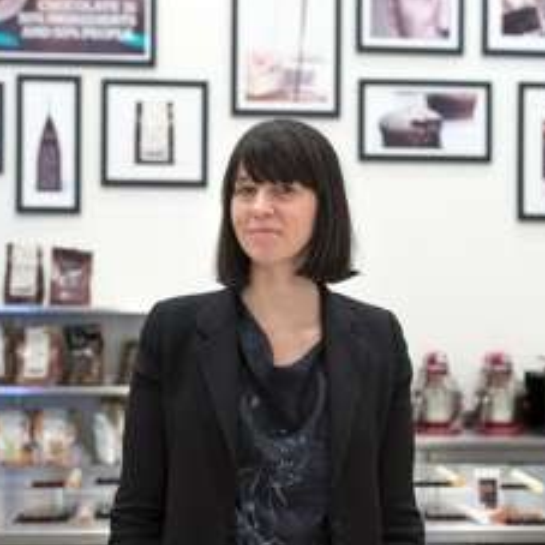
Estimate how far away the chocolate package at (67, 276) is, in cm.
514.5
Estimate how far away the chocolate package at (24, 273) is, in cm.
509.4
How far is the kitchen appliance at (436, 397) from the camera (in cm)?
519.9
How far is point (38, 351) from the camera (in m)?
5.09
